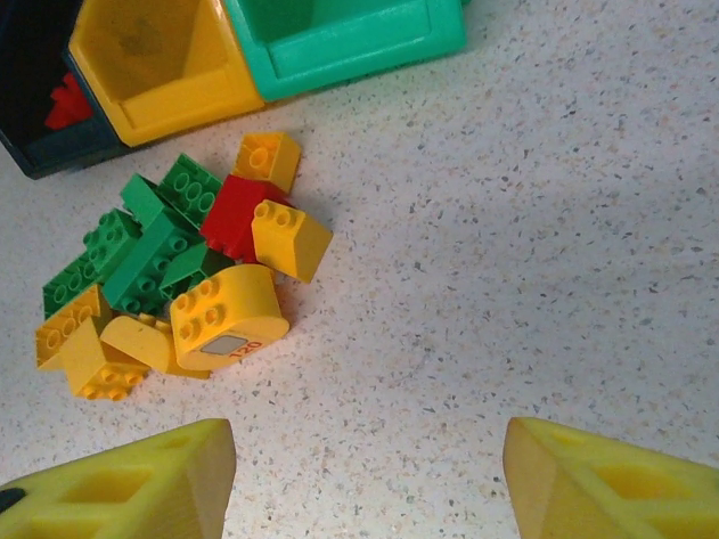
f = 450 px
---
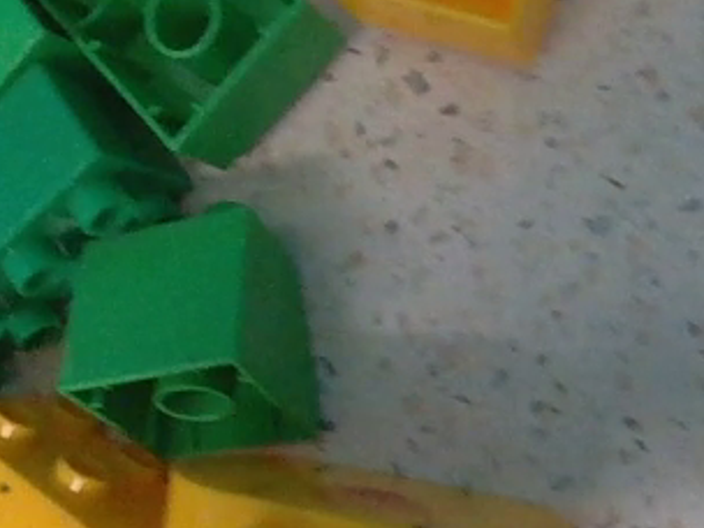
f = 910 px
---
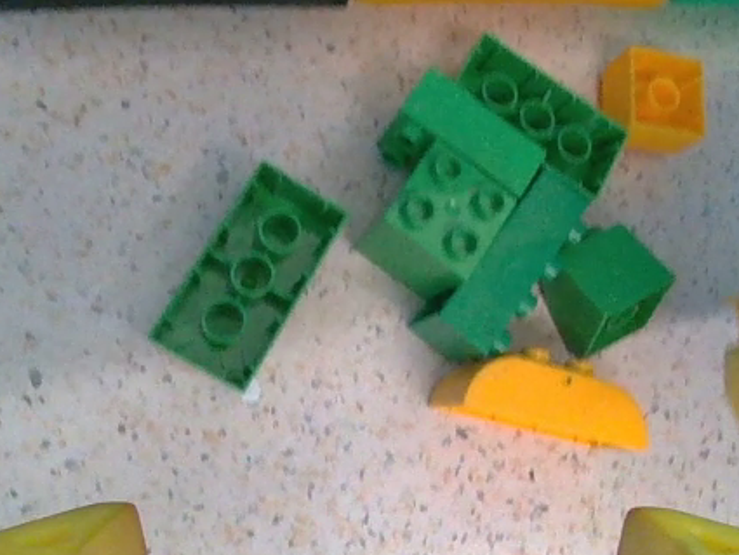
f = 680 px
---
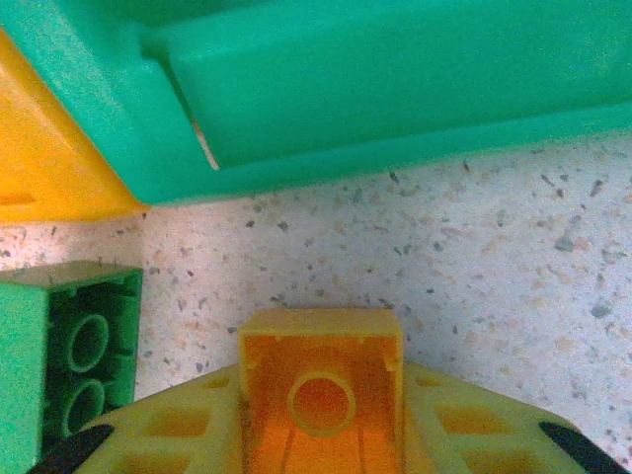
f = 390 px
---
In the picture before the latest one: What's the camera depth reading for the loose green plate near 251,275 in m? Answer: 0.204
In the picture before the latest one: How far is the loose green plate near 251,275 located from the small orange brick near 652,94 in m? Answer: 0.168
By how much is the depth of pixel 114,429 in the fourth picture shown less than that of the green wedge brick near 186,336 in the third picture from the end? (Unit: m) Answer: 0.076
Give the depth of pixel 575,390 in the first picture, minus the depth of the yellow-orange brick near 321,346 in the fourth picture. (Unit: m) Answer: 0.083
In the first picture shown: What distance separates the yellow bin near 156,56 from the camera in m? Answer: 0.337
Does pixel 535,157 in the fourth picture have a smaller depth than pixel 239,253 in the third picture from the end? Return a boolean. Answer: true
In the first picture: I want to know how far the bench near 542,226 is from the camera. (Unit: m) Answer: 0.200
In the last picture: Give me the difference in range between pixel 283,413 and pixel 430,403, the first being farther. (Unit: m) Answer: 0.022
